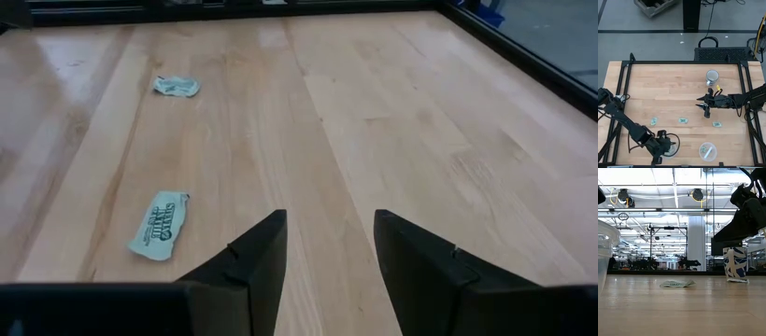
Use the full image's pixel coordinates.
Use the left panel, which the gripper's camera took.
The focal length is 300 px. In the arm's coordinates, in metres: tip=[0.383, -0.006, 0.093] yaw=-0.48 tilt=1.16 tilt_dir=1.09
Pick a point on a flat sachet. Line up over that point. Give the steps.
Flat sachet: pixel (161, 225)
Where the gripper would land: (317, 325)
Offset right in the picture ≈ -0.113 m
Offset up in the picture ≈ 0.066 m
Picture right, in the arm's axes = (cos(yaw), sin(yaw)) = (cos(-0.48), sin(-0.48)) = (0.887, -0.462)
Picture up, in the arm's axes = (-sin(yaw), cos(yaw)) = (0.462, 0.887)
Move = offset right × picture right + offset up × picture up = -0.113 × (0.887, -0.462) + 0.066 × (0.462, 0.887) = (-0.070, 0.111) m
New position = tip + move = (0.383, -0.006) + (-0.070, 0.111) = (0.313, 0.105) m
Distance to move = √((-0.070)² + 0.111²) = 0.131 m
Lined up already (within 0.02 m)? 0.131 ≥ 0.02, so no
